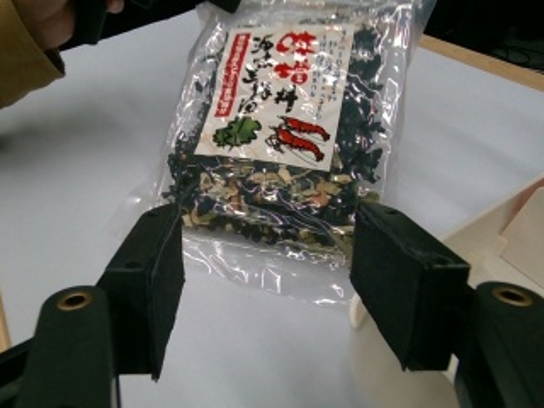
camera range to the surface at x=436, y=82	16.2 inches
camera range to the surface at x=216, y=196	10.3 inches
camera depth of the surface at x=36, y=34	10.9 inches
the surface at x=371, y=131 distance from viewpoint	10.3 inches
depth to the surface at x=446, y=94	15.6 inches
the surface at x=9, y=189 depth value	12.3 inches
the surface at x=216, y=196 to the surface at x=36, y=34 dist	7.8 inches
